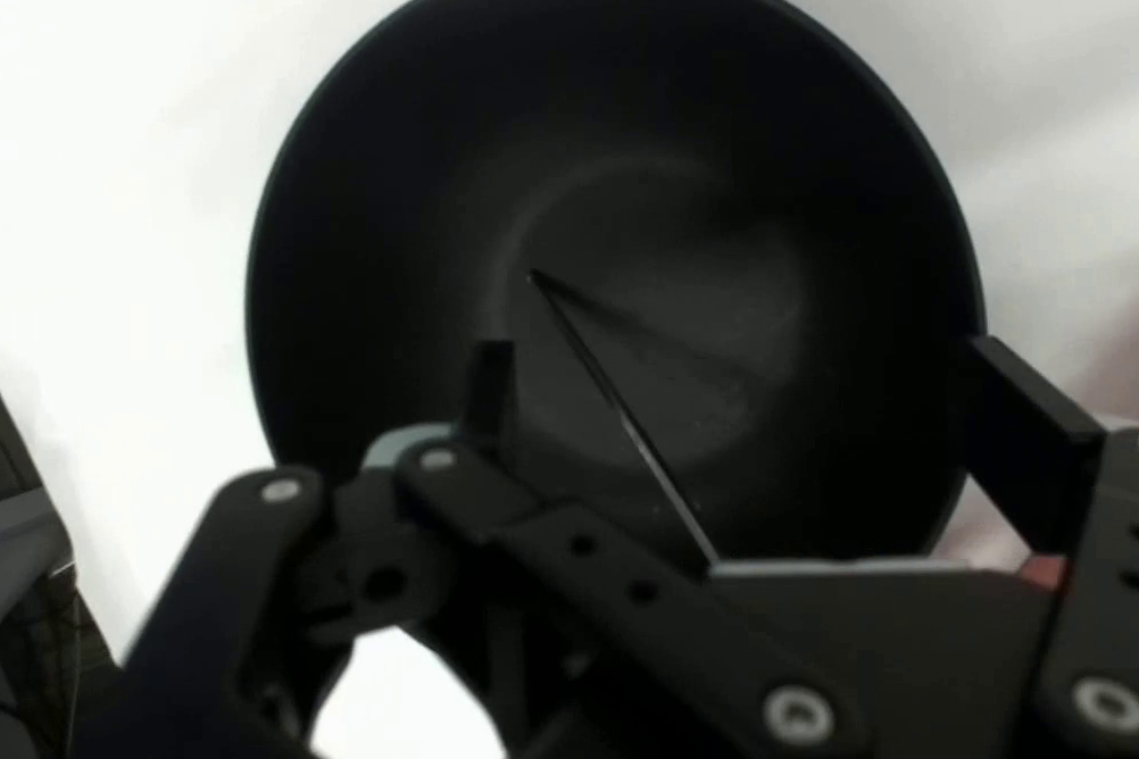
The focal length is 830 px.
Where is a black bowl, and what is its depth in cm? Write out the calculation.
Pixel: (599, 121)
Edges: (275, 167), (981, 328)
Apparent size = √((981 - 275)² + (328 - 167)²) = 724 px
Physical size ≈ 18.2 cm
Depth = focal length × physical size / apparent size = 830 × 18.2 / 724 = 20.9 cm
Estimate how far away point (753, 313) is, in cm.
22.9
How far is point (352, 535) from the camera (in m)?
0.111
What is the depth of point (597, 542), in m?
0.090
